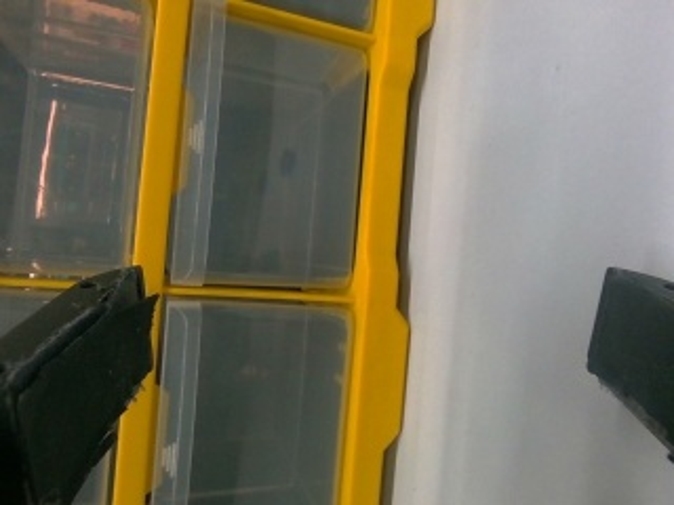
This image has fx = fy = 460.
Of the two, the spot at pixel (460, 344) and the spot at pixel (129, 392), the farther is the spot at pixel (460, 344).
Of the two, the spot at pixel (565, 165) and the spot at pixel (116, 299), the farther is the spot at pixel (565, 165).
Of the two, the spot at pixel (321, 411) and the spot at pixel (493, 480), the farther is the spot at pixel (321, 411).
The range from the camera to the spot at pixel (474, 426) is 17 cm.
